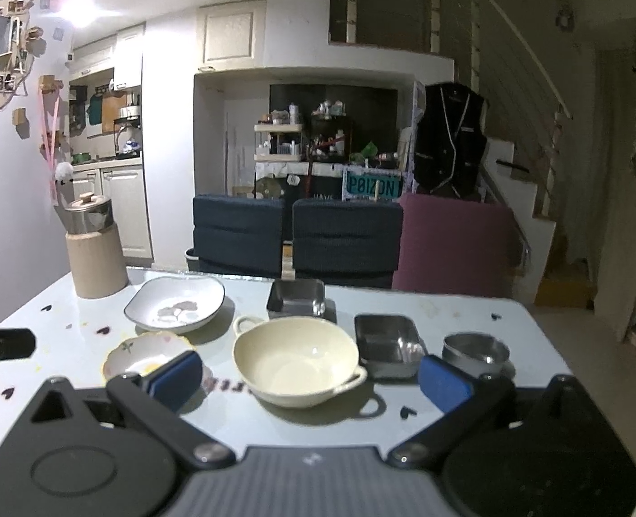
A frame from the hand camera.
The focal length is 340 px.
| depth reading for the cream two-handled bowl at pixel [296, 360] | 51.2 centimetres |
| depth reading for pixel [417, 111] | 187.0 centimetres |
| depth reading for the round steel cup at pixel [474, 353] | 47.7 centimetres |
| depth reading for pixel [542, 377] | 46.1 centimetres |
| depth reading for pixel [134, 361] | 42.8 centimetres |
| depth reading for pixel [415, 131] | 189.1 centimetres |
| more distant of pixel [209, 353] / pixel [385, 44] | Pixel [385, 44] |
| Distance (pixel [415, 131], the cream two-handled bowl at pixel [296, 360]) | 177.8 centimetres |
